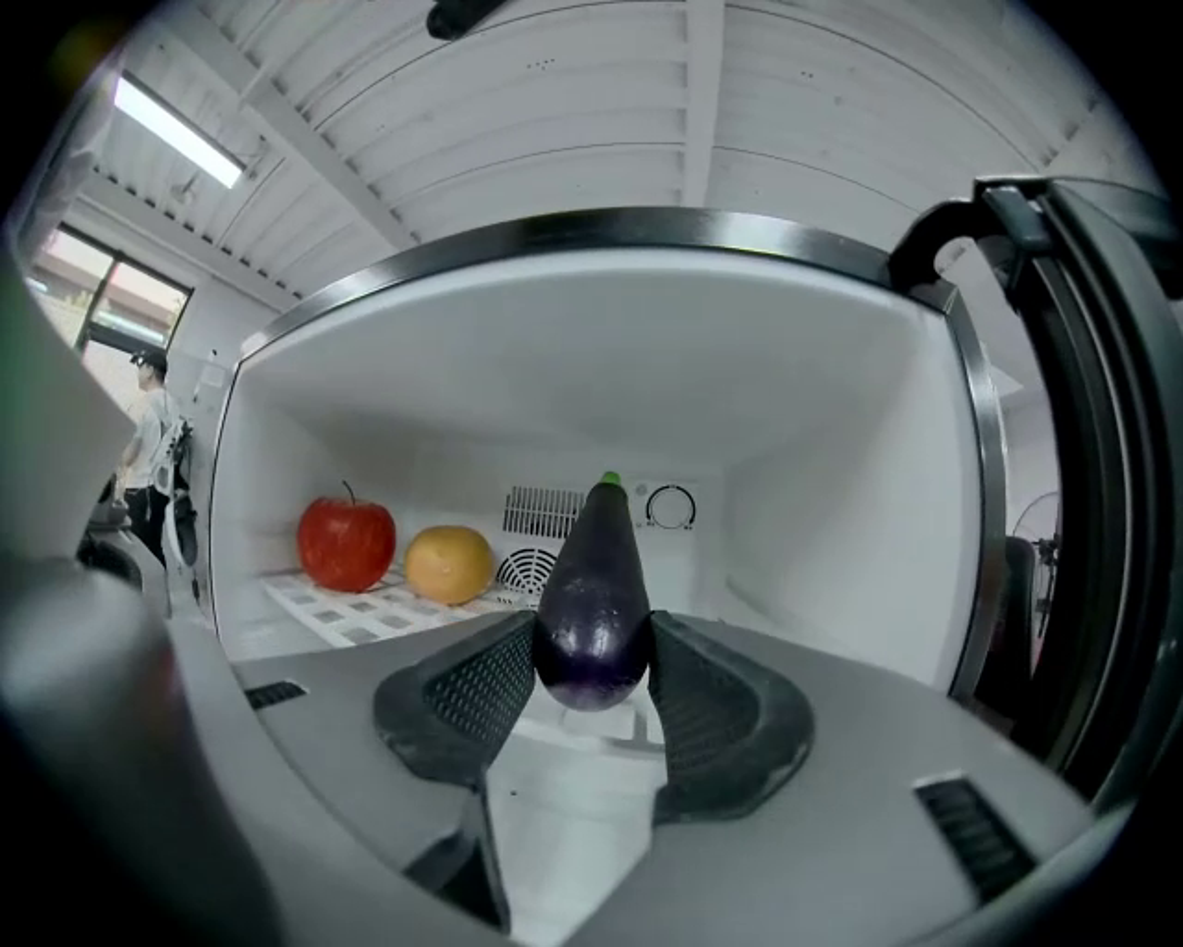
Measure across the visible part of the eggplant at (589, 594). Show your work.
True size ≈ 4.1 cm
Opposite edges: (542, 594), (646, 594)
Size in pixels = 646 - 542 = 104 px
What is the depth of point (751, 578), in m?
0.169
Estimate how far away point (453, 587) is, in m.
0.170
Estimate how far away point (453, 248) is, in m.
0.071
